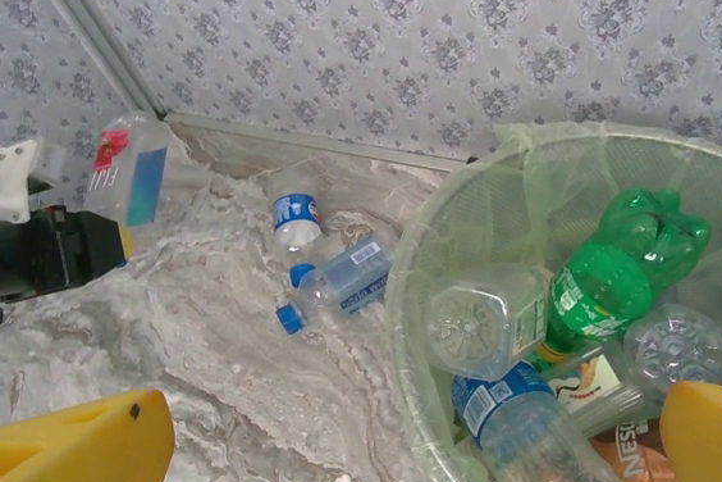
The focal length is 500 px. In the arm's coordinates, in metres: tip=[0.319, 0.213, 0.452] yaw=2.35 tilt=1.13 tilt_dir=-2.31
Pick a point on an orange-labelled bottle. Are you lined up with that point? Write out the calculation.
Orange-labelled bottle: pixel (640, 468)
Spot straight below the gripper: below the image
Offset right in the image ≈ 0.108 m
Offset up in the image ≈ 0.041 m
Image right, in the arm's axes = (cos(yaw), sin(yaw)) = (cos(2.35), sin(2.35)) = (-0.703, 0.711)
Image up, in the arm's axes = (-sin(yaw), cos(yaw)) = (-0.711, -0.703)
Move = offset right × image right + offset up × image up = 0.108 × (-0.703, 0.711) + 0.041 × (-0.711, -0.703) = (-0.105, 0.048) m
Target = tip + move = (0.319, 0.213) + (-0.105, 0.048) = (0.214, 0.261) m
Length of the move = √((-0.105)² + 0.048²) = 0.115 m
Lined up (within 0.02 m)? 0.115 ≥ 0.02, so no
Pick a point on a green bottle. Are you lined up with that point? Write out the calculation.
Green bottle: pixel (617, 271)
Spot straight below the gripper: below the image
Offset right in the image ≈ 0.107 m
Offset up in the image ≈ 0.138 m
Image right, in the arm's axes = (cos(yaw), sin(yaw)) = (cos(2.35), sin(2.35)) = (-0.703, 0.711)
Image up, in the arm's axes = (-sin(yaw), cos(yaw)) = (-0.711, -0.703)
Move = offset right × image right + offset up × image up = 0.107 × (-0.703, 0.711) + 0.138 × (-0.711, -0.703) = (-0.173, -0.021) m
Target = tip + move = (0.319, 0.213) + (-0.173, -0.021) = (0.146, 0.192) m
Length of the move = √((-0.173)² + (-0.021)²) = 0.174 m
Lined up (within 0.02 m)? 0.174 ≥ 0.02, so no
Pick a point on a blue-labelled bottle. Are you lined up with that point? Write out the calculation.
Blue-labelled bottle: pixel (512, 417)
Spot straight below the gripper: below the image
Offset right in the image ≈ 0.035 m
Offset up in the image ≈ 0.072 m
Image right, in the arm's axes = (cos(yaw), sin(yaw)) = (cos(2.35), sin(2.35)) = (-0.703, 0.711)
Image up, in the arm's axes = (-sin(yaw), cos(yaw)) = (-0.711, -0.703)
Move = offset right × image right + offset up × image up = 0.035 × (-0.703, 0.711) + 0.072 × (-0.711, -0.703) = (-0.076, -0.026) m
Target = tip + move = (0.319, 0.213) + (-0.076, -0.026) = (0.243, 0.187) m
Length of the move = √((-0.076)² + (-0.026)²) = 0.080 m
Lined up (within 0.02 m)? 0.080 ≥ 0.02, so no
